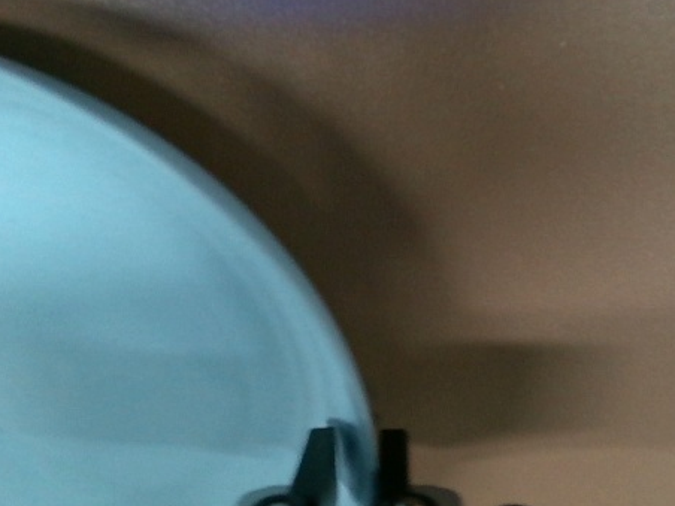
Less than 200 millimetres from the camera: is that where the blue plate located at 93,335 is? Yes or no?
Yes.
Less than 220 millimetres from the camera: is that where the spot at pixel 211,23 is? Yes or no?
Yes.
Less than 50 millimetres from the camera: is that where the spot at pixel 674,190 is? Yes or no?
No.
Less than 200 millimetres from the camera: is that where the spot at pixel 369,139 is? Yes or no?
Yes.
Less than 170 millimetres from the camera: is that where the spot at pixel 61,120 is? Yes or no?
Yes.
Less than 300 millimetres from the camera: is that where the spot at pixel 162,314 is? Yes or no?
Yes.
